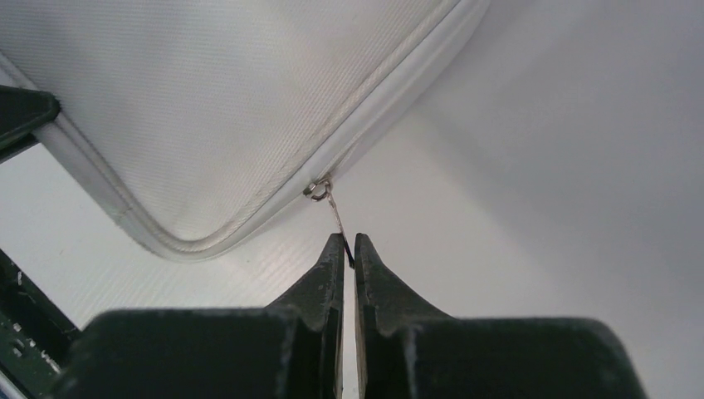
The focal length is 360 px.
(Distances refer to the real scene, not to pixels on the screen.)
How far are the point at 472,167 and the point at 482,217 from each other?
0.031 metres

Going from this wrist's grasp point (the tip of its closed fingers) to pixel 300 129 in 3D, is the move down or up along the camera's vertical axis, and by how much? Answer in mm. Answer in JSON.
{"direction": "up", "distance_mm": 47}

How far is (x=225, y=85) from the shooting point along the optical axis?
15.7cm

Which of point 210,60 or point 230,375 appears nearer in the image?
point 230,375

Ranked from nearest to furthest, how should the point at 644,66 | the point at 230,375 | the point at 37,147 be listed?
the point at 230,375 < the point at 644,66 < the point at 37,147

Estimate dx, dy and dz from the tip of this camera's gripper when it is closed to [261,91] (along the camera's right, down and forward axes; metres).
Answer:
(-0.039, -0.064, 0.004)

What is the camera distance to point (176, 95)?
0.526 ft

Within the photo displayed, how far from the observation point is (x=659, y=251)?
0.670 feet

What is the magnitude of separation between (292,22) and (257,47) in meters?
0.018

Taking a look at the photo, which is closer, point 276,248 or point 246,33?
point 246,33

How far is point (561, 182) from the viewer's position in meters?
0.208

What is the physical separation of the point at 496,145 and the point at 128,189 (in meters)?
0.200

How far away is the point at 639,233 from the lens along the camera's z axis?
0.671 ft

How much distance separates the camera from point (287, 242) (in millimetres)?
243

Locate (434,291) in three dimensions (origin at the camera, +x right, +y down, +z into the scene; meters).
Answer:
(0.051, 0.059, 0.231)

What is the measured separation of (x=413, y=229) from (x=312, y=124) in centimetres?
10.8

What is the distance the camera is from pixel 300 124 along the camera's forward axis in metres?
0.151

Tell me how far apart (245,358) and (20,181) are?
0.352m

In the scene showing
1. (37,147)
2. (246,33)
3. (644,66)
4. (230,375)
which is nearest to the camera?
(230,375)

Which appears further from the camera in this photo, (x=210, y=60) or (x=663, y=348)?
(x=663, y=348)

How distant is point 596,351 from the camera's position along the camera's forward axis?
0.104 feet

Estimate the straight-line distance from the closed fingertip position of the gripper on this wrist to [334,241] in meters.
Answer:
0.019

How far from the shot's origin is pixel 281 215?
0.791 ft

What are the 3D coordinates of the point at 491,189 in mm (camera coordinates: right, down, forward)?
(83, -6, 216)

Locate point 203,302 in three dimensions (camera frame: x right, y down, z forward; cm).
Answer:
(-11.2, 7.6, 26.1)

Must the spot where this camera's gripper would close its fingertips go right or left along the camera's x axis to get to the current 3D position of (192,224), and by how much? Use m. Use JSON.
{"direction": "left", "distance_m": 0.077}

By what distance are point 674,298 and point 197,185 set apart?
0.892 ft
